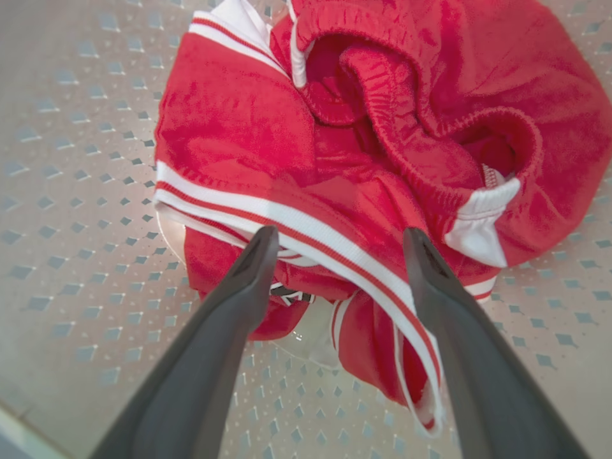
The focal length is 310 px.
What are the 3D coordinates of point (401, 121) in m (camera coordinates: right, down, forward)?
(0.048, -0.055, 0.153)

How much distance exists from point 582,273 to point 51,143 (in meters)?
0.24

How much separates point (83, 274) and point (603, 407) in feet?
0.67

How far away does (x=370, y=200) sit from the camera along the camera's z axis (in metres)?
0.14

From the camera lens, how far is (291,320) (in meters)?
0.20

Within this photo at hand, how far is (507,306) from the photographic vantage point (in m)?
0.17

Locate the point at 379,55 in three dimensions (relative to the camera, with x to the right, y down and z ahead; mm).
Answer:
(33, -79, 136)

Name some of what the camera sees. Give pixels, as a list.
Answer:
- clothing (370, 127)

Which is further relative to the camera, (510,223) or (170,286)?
(170,286)

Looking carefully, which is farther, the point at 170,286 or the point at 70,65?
the point at 170,286

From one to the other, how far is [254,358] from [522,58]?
0.744 feet

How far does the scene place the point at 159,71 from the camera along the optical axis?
0.451ft

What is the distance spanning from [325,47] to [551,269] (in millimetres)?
169

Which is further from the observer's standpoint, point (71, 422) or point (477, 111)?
point (477, 111)

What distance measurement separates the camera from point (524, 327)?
6.08 inches

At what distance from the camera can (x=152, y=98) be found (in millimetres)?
144

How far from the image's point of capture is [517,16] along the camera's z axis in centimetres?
15.7

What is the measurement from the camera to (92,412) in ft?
0.35
